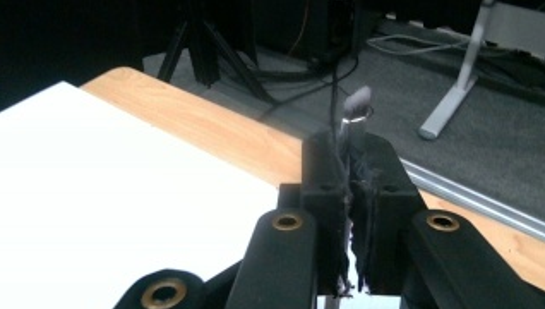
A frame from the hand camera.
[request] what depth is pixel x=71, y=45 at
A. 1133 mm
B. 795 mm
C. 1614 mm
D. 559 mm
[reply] A
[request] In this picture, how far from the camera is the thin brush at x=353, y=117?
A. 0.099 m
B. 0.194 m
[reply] A
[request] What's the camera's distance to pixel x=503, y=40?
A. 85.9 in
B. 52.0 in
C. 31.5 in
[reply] B
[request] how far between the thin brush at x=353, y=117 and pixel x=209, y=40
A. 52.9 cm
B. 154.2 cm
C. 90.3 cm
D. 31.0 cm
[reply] B
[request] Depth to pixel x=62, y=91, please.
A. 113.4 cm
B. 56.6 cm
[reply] B
